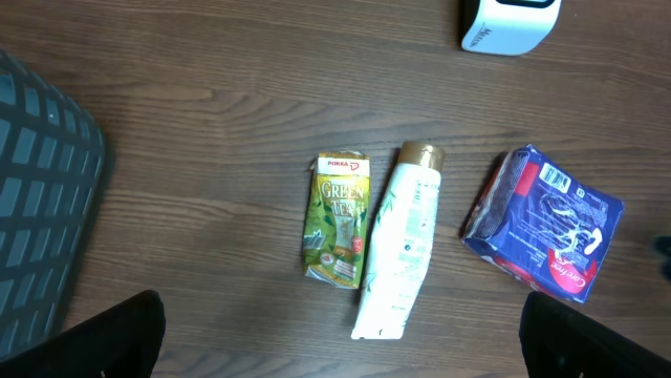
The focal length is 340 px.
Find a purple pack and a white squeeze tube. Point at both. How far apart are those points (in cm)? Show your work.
Purple pack: pixel (543, 219), depth: about 34.3 cm
White squeeze tube: pixel (404, 225), depth: about 35.1 cm
Difference across the image: about 14.1 cm
Depth difference = 35.1 - 34.3 = 0.8 cm
Total distance = sqrt(difference across the image^2 + depth difference^2) = sqrt(14.1^2 + 0.8^2) = 14.1 cm
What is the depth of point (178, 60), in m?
0.382
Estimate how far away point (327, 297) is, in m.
0.375
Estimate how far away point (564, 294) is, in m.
0.339
